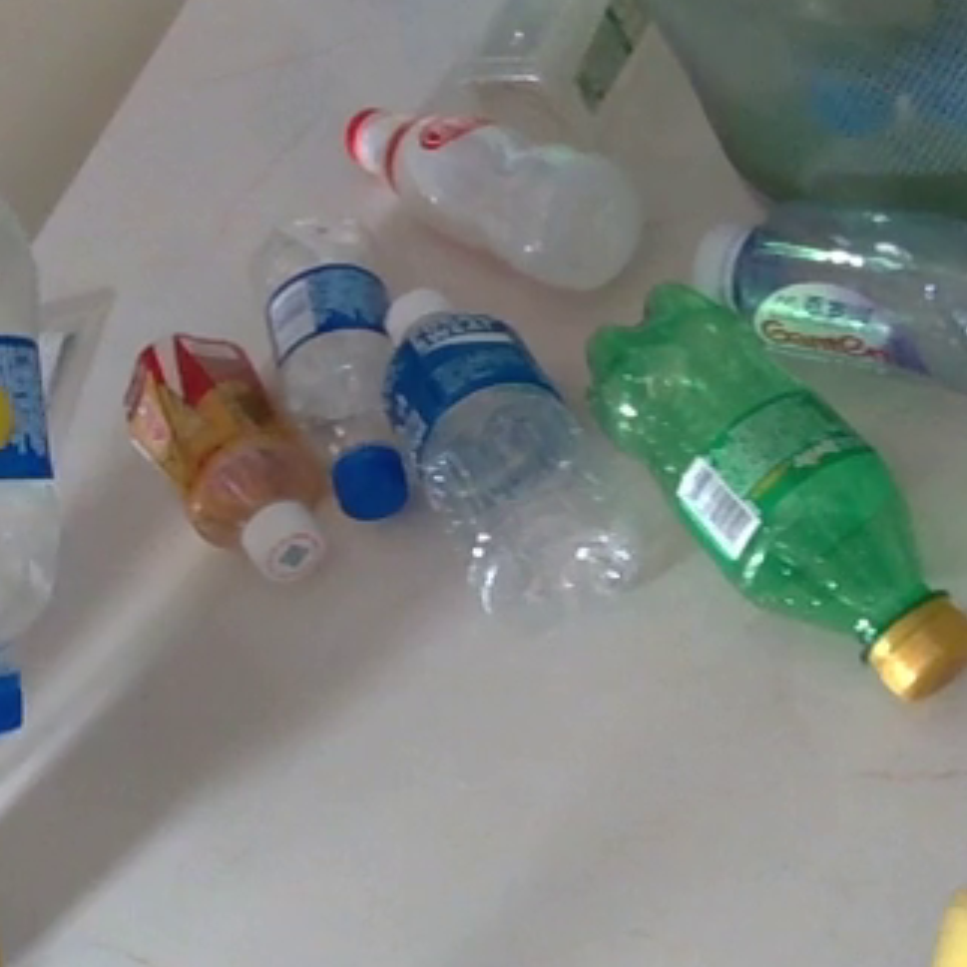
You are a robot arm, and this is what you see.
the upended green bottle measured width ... 5.6 cm.
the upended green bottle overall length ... 15.3 cm.
